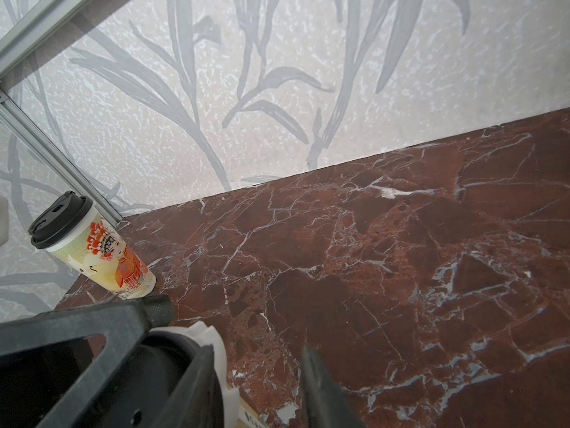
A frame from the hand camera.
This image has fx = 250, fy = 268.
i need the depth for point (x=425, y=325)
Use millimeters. 251 mm
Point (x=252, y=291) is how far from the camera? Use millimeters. 340 mm
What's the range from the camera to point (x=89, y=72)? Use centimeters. 44 cm
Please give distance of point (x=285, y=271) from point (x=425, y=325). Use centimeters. 17 cm
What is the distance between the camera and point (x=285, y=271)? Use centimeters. 35 cm
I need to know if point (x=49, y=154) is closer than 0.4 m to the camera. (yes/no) no
